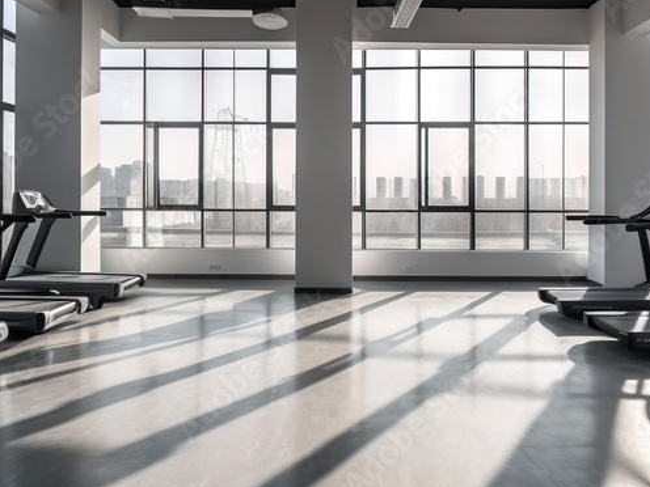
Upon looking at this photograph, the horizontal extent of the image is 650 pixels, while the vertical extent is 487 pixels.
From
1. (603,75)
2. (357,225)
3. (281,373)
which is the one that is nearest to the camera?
(281,373)

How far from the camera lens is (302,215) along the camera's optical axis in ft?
28.7

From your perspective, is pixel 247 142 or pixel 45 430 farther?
pixel 247 142

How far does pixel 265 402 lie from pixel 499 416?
1.43 meters

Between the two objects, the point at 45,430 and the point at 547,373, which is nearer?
the point at 45,430

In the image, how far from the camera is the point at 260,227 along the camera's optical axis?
10.5 meters

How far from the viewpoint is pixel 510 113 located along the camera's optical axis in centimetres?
1032

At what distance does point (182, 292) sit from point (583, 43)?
6.86 metres

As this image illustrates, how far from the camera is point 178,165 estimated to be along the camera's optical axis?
1045 centimetres

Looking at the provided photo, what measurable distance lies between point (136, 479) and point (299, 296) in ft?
17.9

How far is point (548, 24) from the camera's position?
9335 mm

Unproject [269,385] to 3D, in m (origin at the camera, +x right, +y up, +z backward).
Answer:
(-0.38, -0.96, -4.46)

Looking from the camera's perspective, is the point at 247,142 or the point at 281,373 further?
the point at 247,142

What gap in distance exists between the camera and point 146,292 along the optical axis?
8639mm

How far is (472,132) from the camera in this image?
10351 mm

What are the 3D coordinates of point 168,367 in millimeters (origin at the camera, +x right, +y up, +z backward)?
(-1187, -923, -4901)

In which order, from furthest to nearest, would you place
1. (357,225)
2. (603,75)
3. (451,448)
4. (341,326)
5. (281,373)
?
(357,225) > (603,75) > (341,326) > (281,373) > (451,448)

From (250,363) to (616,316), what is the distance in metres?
3.42

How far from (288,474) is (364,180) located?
772 centimetres

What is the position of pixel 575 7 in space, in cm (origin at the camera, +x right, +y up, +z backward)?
(373, 353, -926)

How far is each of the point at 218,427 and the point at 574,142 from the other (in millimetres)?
8557

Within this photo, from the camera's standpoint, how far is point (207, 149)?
10.4 meters

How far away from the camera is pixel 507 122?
1030cm
